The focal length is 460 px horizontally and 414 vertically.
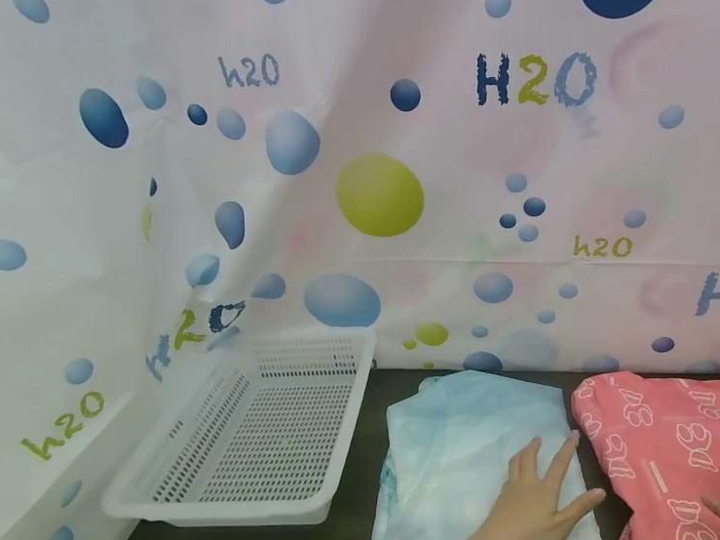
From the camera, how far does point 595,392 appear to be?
594mm

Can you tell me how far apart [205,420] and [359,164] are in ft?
1.541

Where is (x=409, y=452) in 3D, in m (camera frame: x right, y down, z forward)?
(0.066, 0.271, 0.601)

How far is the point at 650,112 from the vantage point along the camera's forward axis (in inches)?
18.87

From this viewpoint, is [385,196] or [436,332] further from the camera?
[436,332]

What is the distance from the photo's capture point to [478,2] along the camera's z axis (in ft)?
1.584

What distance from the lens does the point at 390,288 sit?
28.35 inches

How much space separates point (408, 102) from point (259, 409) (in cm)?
56.3

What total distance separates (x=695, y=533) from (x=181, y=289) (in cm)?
70.0

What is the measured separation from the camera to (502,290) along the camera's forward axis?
66.3 centimetres

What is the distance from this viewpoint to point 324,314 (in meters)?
0.770

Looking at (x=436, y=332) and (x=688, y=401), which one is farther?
(x=436, y=332)

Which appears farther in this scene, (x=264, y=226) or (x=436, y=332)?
(x=436, y=332)

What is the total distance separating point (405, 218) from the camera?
2.125 feet

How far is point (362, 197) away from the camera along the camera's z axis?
65.2cm

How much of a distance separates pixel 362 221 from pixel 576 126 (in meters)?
0.314

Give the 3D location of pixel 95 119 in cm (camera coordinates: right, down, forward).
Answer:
(-25.0, -16.1, 51.3)

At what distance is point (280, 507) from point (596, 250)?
0.519m

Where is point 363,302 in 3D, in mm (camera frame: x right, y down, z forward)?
(7, 57, 743)

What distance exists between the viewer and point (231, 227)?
662 mm

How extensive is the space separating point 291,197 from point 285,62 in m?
0.206
